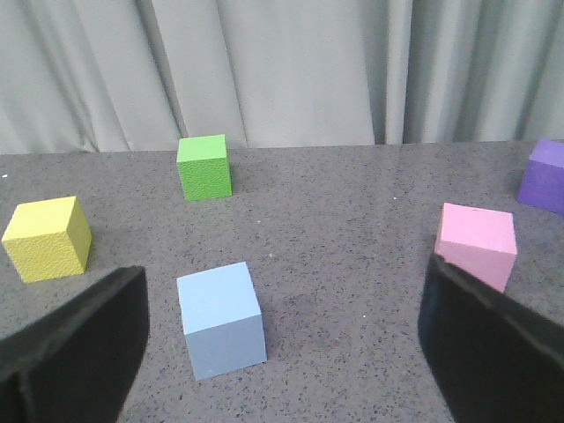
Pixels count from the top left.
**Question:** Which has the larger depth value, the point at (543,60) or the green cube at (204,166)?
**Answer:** The point at (543,60)

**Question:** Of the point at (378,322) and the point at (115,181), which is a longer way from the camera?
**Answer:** The point at (115,181)

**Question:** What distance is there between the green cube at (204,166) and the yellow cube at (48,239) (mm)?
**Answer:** ~188 millimetres

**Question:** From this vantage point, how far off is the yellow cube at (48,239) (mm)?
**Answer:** ~430 millimetres

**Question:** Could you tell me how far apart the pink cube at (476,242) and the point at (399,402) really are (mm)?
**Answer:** ~152 millimetres

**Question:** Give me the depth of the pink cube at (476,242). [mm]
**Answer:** ~387 millimetres

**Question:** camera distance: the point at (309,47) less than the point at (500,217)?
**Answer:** No

